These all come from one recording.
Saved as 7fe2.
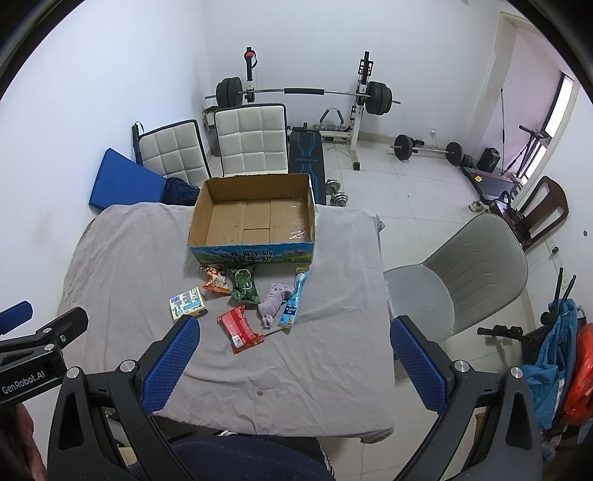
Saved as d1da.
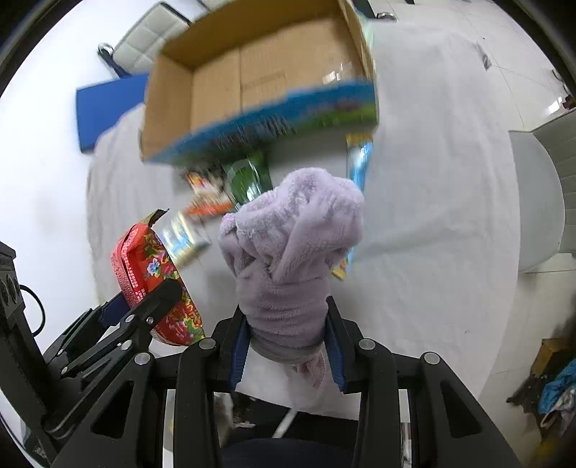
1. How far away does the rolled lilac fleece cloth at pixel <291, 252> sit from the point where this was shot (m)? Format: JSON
{"estimate_m": 0.079}
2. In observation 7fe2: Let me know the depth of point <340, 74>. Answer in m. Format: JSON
{"estimate_m": 1.628}
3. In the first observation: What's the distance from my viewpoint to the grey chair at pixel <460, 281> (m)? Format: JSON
{"estimate_m": 0.809}
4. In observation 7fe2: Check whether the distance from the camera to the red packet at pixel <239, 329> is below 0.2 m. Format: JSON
{"estimate": false}
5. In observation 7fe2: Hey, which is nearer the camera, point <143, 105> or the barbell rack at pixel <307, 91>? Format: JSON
{"estimate": "point <143, 105>"}
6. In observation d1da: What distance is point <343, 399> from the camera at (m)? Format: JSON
{"estimate_m": 0.300}
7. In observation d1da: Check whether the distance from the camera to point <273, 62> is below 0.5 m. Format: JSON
{"estimate": true}
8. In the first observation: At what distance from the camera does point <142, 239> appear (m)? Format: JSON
{"estimate_m": 0.668}
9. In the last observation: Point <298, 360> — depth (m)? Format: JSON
{"estimate_m": 0.099}
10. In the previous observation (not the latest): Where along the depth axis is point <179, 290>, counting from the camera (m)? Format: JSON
{"estimate_m": 0.582}
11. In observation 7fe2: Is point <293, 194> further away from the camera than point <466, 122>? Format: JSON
{"estimate": false}
